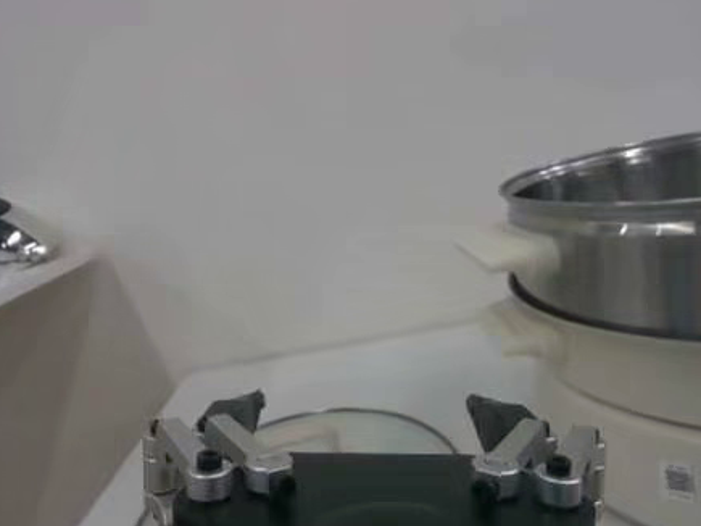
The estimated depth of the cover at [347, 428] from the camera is 543 mm.
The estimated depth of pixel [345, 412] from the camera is 572 mm.
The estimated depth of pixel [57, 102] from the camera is 688 mm.
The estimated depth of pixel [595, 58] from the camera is 652 mm.
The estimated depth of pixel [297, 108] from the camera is 679 mm.
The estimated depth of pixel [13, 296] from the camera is 554 mm.
